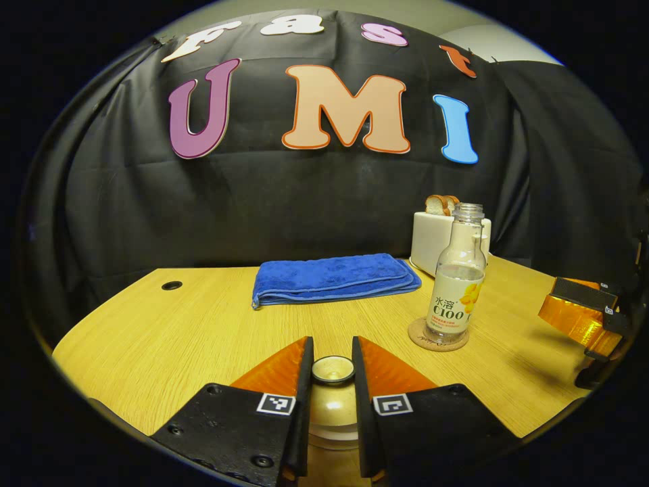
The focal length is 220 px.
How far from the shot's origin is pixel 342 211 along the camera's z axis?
0.540 meters

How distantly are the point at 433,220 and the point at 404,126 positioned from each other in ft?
1.012

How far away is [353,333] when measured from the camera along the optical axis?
0.273 metres

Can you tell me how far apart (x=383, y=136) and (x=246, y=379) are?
599 mm

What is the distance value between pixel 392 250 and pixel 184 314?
1.773 feet

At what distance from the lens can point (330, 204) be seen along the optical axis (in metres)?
0.532

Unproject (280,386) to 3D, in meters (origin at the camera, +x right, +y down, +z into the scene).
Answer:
(-0.022, 0.077, 0.081)

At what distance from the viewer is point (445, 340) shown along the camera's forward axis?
21.0 cm

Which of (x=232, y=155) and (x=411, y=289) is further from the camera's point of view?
(x=232, y=155)

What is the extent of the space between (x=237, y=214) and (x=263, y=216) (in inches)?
2.72

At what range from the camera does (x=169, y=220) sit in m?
0.483

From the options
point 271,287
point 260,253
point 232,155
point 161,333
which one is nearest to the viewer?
point 161,333

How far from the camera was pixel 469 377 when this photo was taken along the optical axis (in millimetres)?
148

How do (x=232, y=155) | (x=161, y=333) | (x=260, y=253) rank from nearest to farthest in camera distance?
1. (x=161, y=333)
2. (x=232, y=155)
3. (x=260, y=253)

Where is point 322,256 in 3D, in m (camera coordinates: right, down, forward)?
(-0.005, 0.037, 0.571)

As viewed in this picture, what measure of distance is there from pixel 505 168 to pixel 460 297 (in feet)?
2.300

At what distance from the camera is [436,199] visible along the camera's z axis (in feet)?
1.475

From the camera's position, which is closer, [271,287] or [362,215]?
[271,287]

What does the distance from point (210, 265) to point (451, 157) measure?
781mm

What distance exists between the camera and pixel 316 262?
1.666ft

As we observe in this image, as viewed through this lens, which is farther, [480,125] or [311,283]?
[480,125]

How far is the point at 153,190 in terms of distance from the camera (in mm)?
440

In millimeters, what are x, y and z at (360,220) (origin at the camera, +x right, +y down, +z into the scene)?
(94, -69, 553)
